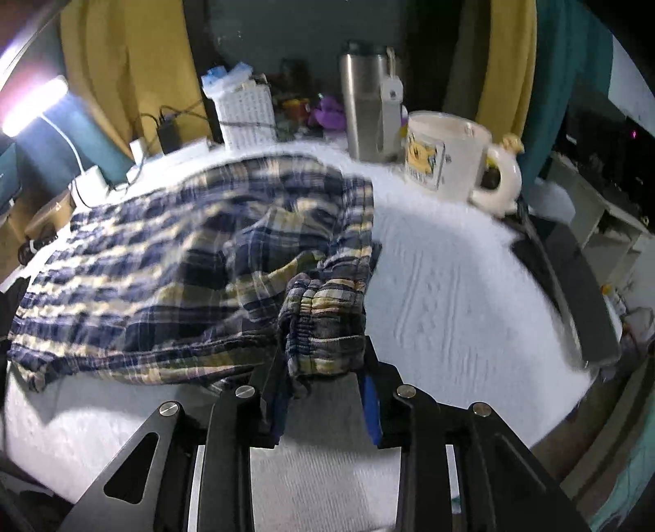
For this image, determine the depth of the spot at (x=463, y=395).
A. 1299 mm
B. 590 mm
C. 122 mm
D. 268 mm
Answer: C
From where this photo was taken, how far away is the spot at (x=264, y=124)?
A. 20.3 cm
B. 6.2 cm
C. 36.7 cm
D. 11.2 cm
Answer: C
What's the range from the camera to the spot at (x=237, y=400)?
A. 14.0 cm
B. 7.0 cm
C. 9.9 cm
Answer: B
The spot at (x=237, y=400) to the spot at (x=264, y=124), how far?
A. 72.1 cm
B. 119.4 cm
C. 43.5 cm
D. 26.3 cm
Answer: C
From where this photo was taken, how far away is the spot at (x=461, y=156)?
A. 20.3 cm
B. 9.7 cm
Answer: A
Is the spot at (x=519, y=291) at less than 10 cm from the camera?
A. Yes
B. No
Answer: B
